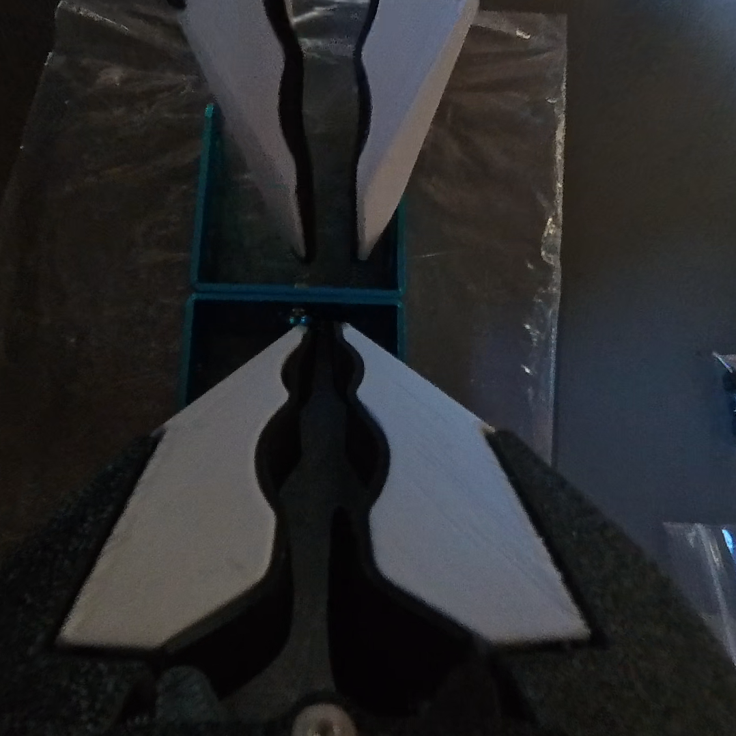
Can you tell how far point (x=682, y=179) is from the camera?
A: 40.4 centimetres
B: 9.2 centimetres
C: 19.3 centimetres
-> C
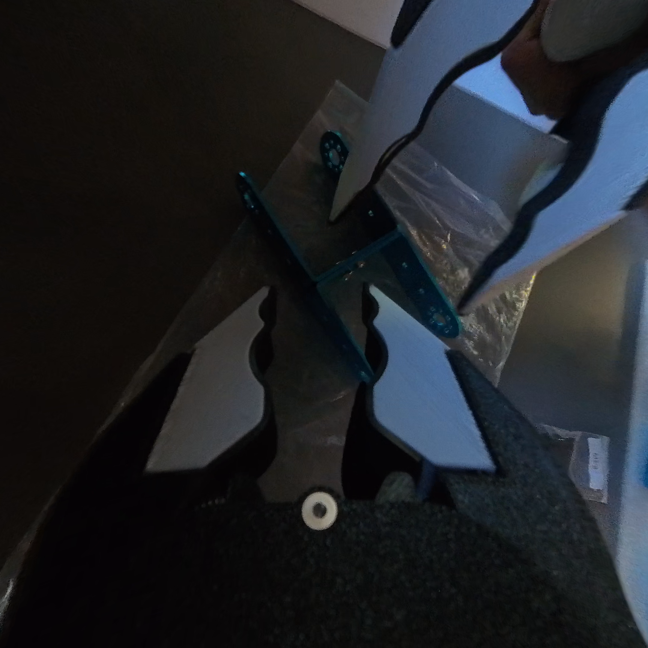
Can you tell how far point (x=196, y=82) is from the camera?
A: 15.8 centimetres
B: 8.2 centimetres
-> A
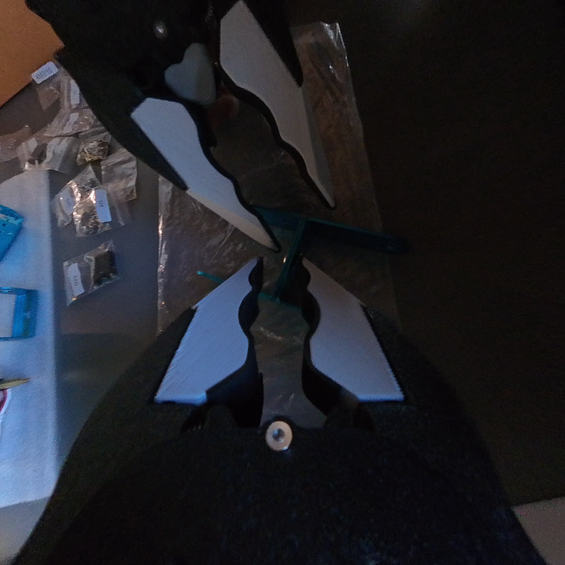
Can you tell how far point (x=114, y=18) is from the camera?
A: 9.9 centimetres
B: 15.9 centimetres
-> A
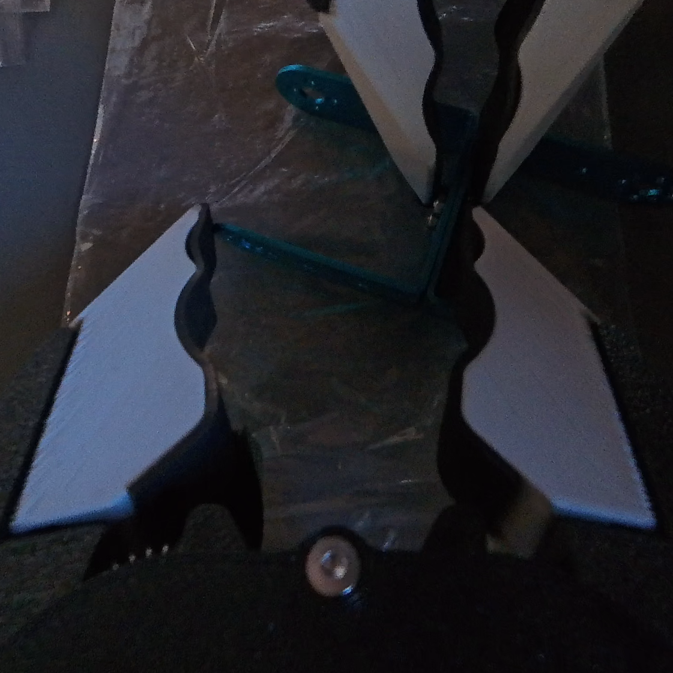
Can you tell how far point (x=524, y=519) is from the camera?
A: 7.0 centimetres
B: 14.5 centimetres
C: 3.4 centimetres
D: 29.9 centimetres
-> A
